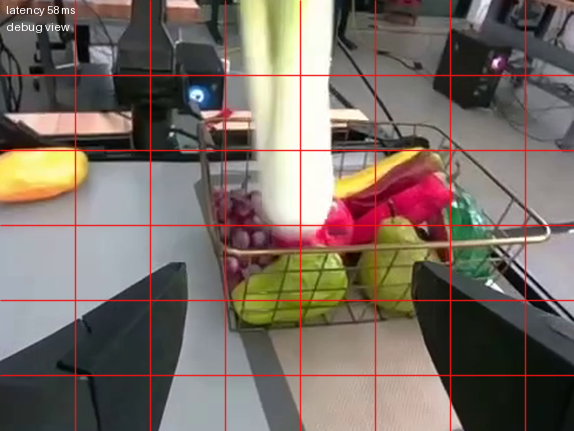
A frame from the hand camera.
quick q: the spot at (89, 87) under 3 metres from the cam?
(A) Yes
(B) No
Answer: A
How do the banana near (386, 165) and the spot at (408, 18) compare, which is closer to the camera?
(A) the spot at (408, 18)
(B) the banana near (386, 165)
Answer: B
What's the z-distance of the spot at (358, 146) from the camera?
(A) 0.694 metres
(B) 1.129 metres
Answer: A
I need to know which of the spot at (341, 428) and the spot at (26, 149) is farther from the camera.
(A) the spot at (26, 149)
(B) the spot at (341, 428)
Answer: A
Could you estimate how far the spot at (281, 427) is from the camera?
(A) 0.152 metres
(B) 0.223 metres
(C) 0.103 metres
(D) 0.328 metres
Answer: D
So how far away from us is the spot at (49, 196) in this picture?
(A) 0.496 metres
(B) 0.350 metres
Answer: A
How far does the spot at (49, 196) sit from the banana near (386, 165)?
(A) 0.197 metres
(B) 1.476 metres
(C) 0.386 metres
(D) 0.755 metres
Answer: C
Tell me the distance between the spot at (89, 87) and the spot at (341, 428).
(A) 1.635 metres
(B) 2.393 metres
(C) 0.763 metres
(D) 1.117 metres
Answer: B
